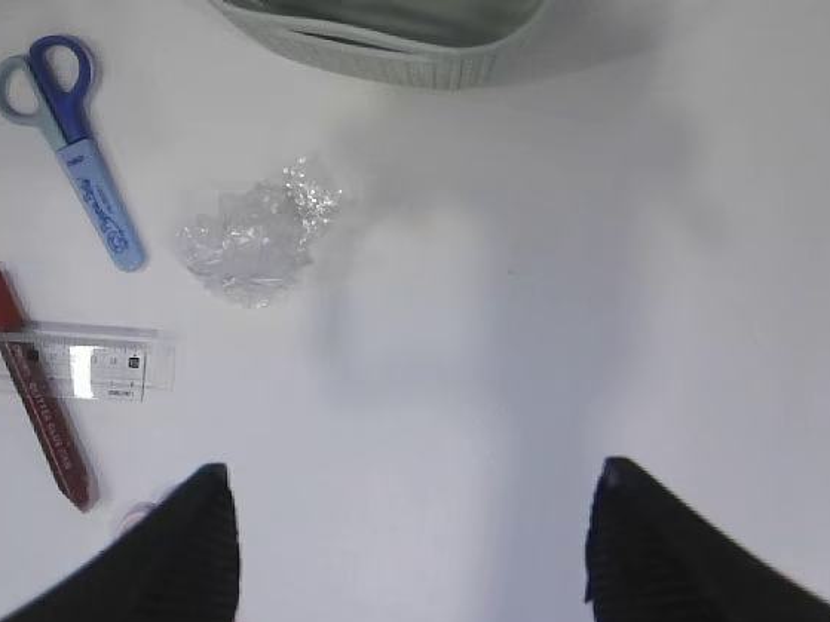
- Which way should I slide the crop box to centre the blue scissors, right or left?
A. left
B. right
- A
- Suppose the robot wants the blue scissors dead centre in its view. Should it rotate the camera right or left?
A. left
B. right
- A
